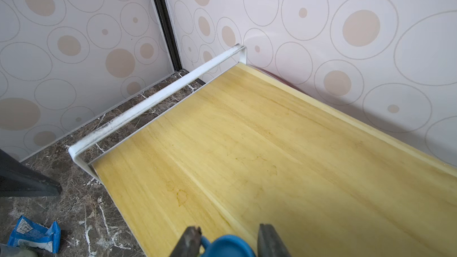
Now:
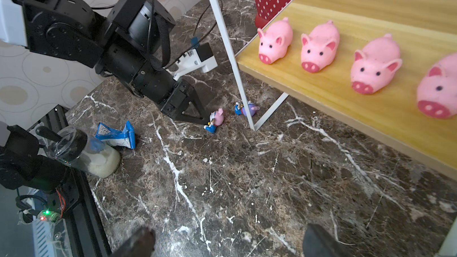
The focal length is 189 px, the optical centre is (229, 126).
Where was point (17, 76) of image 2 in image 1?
out of view
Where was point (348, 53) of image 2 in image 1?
hidden
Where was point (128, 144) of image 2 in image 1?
[50, 249]
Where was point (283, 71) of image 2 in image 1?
hidden
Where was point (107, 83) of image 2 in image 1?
[43, 156]
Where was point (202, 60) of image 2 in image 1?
hidden
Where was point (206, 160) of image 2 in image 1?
out of view
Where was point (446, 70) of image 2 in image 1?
out of view
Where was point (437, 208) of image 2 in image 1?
out of view
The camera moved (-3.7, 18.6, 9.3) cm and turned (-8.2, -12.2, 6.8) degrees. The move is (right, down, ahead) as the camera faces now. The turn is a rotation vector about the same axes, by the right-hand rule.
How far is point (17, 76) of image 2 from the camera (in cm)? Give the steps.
Match in image 1: out of view, so can't triangulate
Depth ≈ 54.3 cm
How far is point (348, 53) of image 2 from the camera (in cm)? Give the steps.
Match in image 1: hidden, so can't triangulate
Depth ≈ 19.3 cm
